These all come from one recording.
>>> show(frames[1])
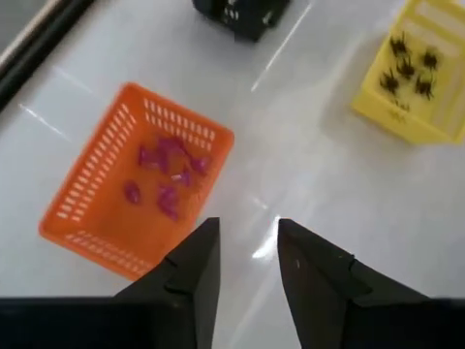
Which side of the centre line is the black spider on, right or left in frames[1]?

right

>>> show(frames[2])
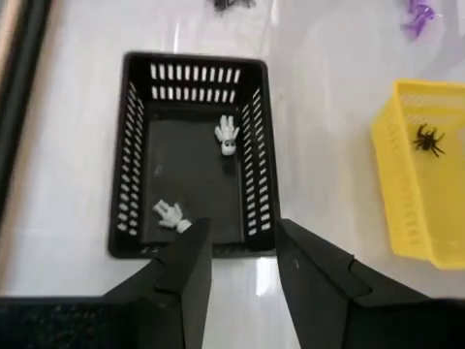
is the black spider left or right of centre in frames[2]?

right

